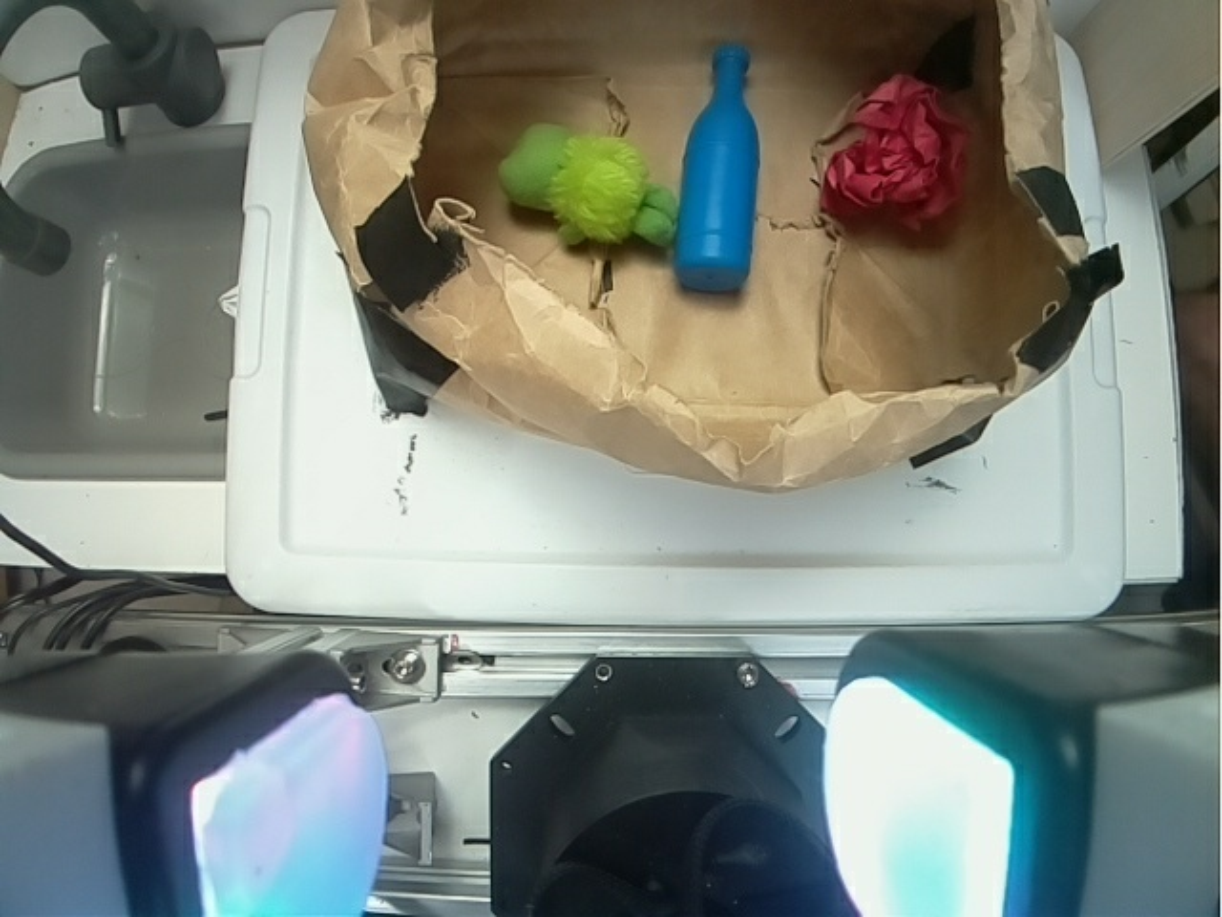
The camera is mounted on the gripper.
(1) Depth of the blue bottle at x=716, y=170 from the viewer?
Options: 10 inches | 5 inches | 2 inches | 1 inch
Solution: 10 inches
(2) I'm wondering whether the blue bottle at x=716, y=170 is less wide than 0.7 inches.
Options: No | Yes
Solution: No
